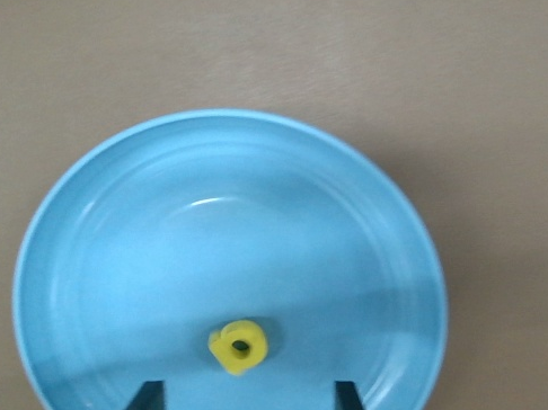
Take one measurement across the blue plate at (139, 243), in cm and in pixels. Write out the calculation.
True span ≈ 19.6 cm
Opposite edges: (12, 305), (447, 305)
Apparent span = 447 - 12 = 435 px
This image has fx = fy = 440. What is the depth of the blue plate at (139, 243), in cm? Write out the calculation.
Distance = focal length · true span / apparent span = 440 · 19.6 / 435 = 19.8 cm
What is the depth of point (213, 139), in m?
0.191
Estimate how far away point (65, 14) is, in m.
0.191
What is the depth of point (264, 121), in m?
0.179
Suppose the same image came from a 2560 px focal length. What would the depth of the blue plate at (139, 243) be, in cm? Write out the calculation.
Distance = focal length · true span / apparent span = 2560 · 19.6 / 435 = 115.3 cm
